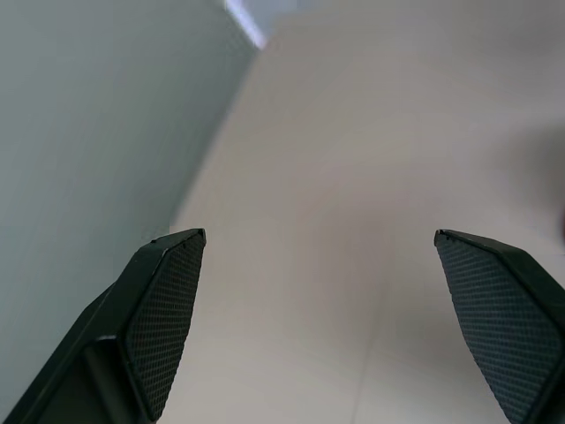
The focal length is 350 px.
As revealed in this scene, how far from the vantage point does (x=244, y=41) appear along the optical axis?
85.8 centimetres

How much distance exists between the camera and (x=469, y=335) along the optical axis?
8.7cm

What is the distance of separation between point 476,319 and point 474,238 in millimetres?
20

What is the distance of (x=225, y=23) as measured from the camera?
0.81 meters

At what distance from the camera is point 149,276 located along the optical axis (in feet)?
0.22

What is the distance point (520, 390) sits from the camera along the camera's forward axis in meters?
0.07

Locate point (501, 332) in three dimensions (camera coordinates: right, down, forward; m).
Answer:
(0.047, 0.025, 0.073)

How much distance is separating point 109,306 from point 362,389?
0.996ft

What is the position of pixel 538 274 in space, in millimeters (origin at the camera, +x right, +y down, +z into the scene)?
(51, 12, 69)

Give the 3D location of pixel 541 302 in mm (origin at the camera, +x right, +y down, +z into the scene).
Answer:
(47, 16, 63)

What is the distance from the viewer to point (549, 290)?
0.07 metres

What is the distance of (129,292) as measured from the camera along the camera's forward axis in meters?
0.06

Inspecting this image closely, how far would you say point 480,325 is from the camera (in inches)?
3.18

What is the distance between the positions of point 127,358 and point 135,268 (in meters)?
0.02

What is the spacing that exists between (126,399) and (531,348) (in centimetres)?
7.6

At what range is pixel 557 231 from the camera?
0.28 meters
